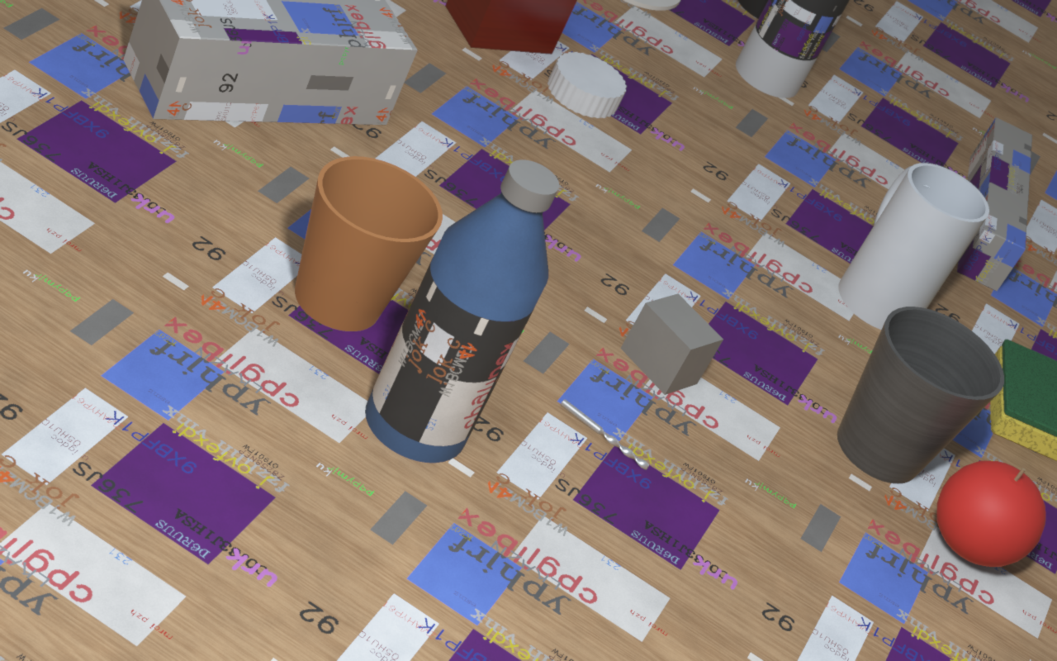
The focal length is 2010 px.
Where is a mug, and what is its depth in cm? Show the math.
Position in the image: (912, 242)
Opposite edges: (861, 319), (957, 173)
Span in pixels = sqrt((957 - 861)^2 + (319 - 173)^2) = 175 px
Physical span: about 12.9 cm
Depth = focal length * physical span / span in pixels = 2010 * 12.9 / 175 = 148.2 cm
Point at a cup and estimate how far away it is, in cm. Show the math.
Position in the image: (909, 406)
Opposite edges: (844, 453), (968, 329)
Span in pixels = sqrt((968 - 844)^2 + (453 - 329)^2) = 175 px
Physical span: about 11.9 cm
Depth = focal length * physical span / span in pixels = 2010 * 11.9 / 175 = 136.7 cm
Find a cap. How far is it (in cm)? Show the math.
Position in the image: (586, 85)
Opposite edges: (553, 68), (619, 101)
Span in pixels = sqrt((619 - 553)^2 + (101 - 68)^2) = 74 px
Physical span: about 5.8 cm
Depth = focal length * physical span / span in pixels = 2010 * 5.8 / 74 = 157.5 cm
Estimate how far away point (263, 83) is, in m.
1.385
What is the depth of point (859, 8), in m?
1.926
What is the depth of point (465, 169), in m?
1.463
